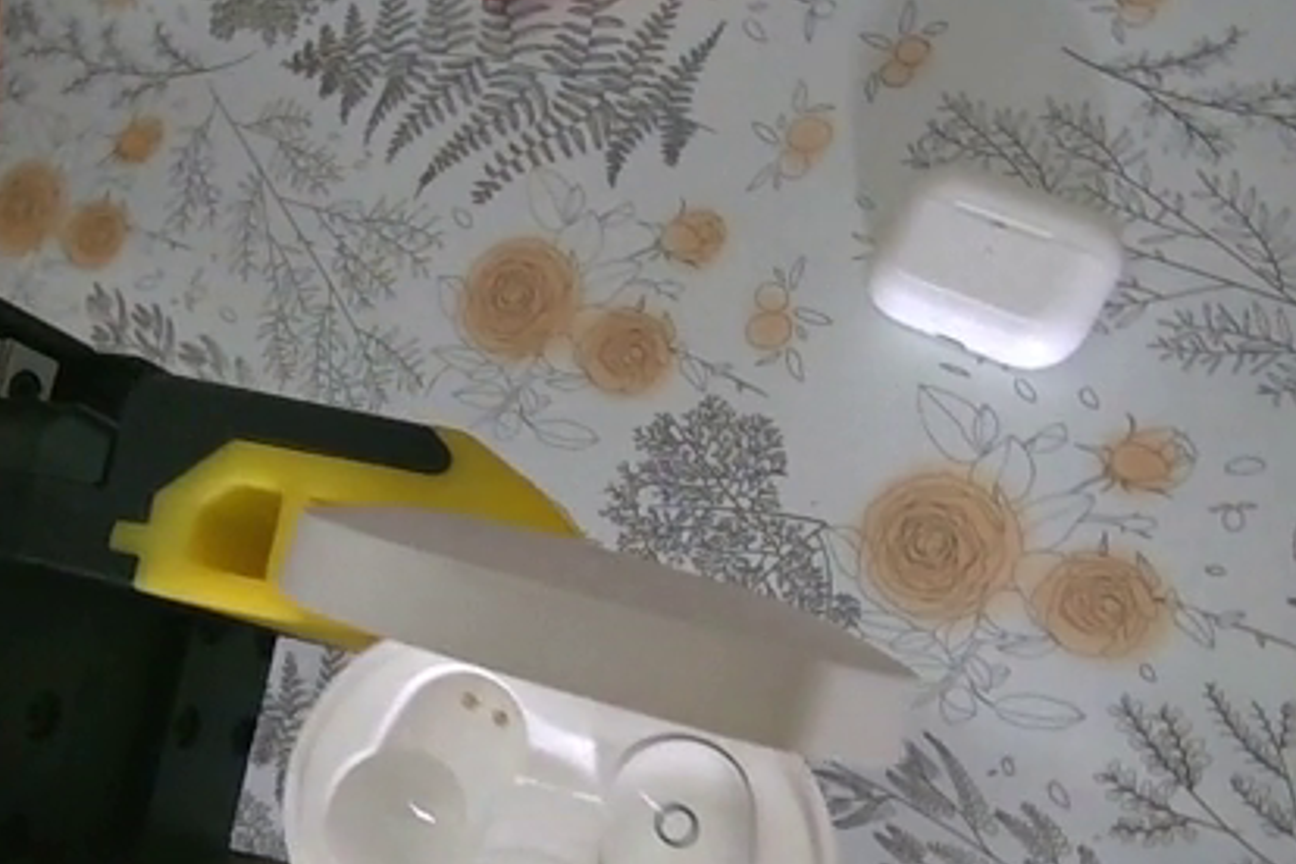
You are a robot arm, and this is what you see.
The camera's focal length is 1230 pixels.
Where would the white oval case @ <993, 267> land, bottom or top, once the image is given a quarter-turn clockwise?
bottom

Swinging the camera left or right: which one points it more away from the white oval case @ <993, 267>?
left

